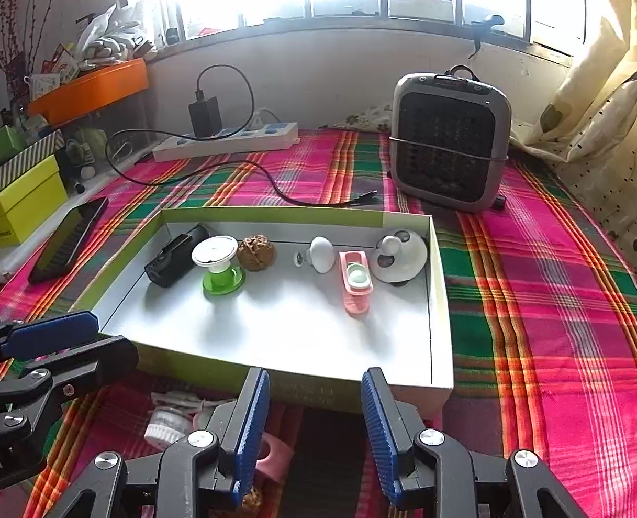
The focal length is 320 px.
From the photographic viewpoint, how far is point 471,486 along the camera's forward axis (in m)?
0.05

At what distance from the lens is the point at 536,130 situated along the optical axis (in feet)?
1.36

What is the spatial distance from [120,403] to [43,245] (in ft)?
1.13

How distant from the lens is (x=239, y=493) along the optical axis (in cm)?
6.1

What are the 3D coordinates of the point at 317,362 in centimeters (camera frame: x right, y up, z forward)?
(-0.1, -6.0, 18.1)

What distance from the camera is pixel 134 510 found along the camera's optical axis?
54 mm

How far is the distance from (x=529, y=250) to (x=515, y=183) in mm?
173

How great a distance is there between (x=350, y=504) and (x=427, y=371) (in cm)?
8.6

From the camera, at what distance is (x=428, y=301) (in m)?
0.21

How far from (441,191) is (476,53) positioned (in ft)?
1.24

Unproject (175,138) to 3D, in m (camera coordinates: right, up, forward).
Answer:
(-0.261, 0.230, 0.530)

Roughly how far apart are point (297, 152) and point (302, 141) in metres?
0.06

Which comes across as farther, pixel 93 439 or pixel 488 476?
pixel 93 439

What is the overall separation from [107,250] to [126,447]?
237mm

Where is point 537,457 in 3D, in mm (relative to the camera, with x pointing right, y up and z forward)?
(59, -50, 58)

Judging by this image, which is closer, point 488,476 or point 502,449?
point 488,476

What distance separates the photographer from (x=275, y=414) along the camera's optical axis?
15.7cm

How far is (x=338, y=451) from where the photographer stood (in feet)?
0.46

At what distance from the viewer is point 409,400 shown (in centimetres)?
13.4

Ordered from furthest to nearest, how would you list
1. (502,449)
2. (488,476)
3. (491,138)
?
(491,138) > (502,449) > (488,476)

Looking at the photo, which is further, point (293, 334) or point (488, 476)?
point (293, 334)

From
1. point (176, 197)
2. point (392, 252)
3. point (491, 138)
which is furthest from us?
point (176, 197)

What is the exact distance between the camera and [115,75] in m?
0.46
